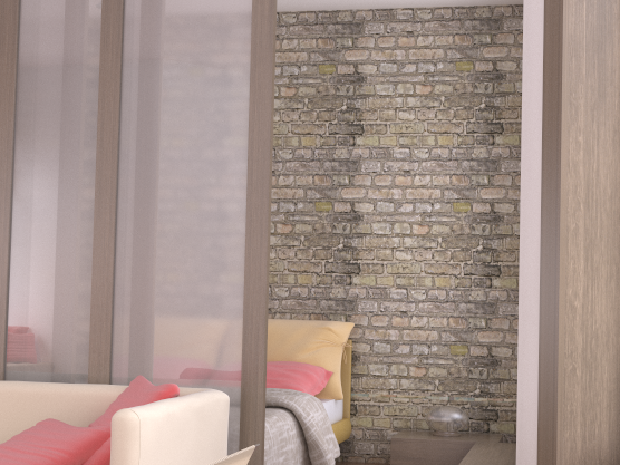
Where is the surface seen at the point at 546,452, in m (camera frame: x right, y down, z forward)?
(0.90, 0.83, 3.67)

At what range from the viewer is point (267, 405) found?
5.64 metres

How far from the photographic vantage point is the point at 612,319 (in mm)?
3766

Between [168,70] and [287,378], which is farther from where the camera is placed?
[287,378]

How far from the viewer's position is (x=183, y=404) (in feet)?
11.9

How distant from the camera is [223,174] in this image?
14.2ft

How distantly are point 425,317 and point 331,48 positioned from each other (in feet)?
6.76

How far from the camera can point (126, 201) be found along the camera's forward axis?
4.45 metres

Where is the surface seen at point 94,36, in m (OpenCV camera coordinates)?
(-0.97, -0.88, 4.61)

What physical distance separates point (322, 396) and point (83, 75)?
296cm

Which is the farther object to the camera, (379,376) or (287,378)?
(379,376)

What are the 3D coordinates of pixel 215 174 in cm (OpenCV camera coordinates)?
(-40, -25, 435)

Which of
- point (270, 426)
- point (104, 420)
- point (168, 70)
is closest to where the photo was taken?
point (104, 420)

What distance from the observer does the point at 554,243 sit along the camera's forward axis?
12.1ft

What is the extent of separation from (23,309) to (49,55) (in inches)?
45.7

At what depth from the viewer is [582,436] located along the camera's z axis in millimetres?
3674

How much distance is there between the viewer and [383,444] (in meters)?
6.90

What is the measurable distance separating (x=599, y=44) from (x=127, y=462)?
2336 millimetres

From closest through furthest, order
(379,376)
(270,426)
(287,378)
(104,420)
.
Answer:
(104,420) → (270,426) → (287,378) → (379,376)

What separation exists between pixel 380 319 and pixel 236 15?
3.14 meters

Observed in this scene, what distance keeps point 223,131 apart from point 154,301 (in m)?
0.80

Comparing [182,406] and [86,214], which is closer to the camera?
[182,406]

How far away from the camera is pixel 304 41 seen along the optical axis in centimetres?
728
